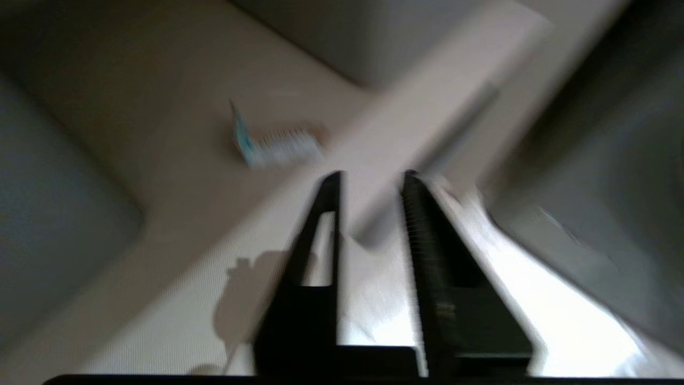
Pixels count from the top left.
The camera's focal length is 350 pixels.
* **the spot at pixel column 561, row 66 depth value:** 484 mm
* **camera depth of the spot at pixel column 158, row 28:** 429 mm
* **the spot at pixel column 181, row 69 z distance from camera:** 398 mm
